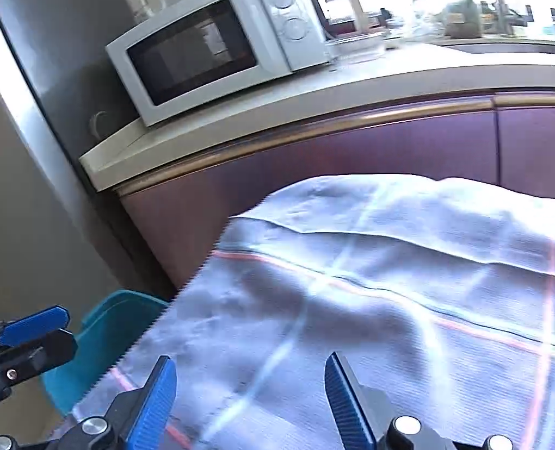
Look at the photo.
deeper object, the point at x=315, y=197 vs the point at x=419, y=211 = point at x=315, y=197
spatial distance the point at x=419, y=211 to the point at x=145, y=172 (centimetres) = 51
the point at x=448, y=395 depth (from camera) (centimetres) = 15
